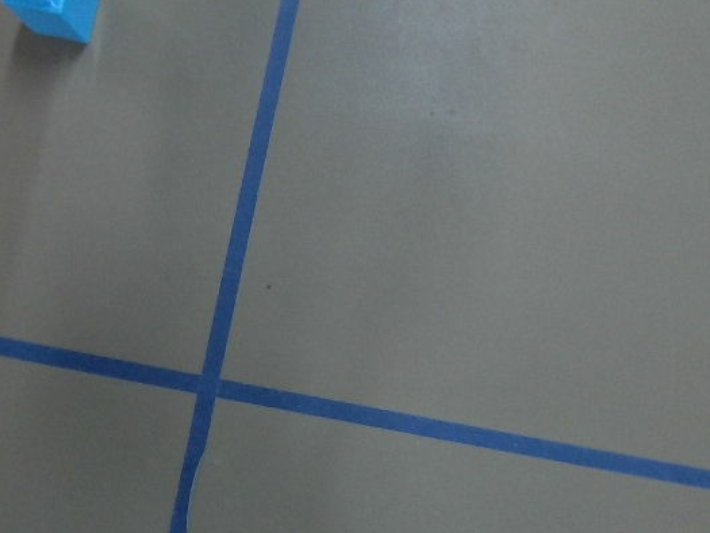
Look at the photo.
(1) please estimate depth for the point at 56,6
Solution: 11.8 inches.
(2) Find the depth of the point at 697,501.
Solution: The point at 697,501 sits about 13.4 inches away.
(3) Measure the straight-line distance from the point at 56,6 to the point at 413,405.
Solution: Somewhere around 10.7 inches.
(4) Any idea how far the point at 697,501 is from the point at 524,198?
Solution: That's roughly 7.3 inches.
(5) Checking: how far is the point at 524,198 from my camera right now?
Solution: 13.5 inches or so.
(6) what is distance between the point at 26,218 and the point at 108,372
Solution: Around 3.7 inches.
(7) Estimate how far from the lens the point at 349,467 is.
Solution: Roughly 13.1 inches from the viewpoint.
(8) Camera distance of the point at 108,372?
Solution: I'd estimate 12.9 inches.
